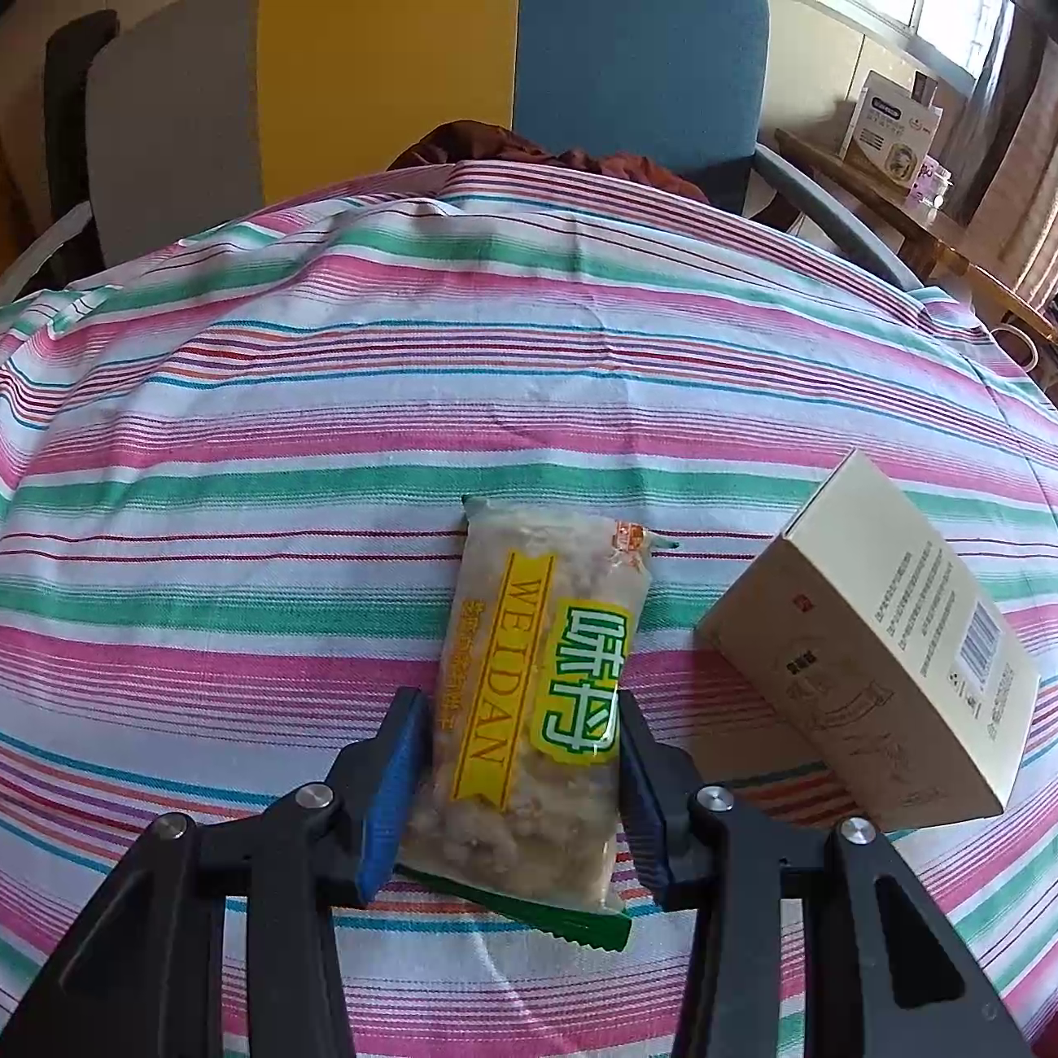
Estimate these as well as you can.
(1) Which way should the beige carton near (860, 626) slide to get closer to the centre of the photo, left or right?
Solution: left
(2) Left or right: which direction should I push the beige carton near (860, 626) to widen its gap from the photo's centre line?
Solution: right
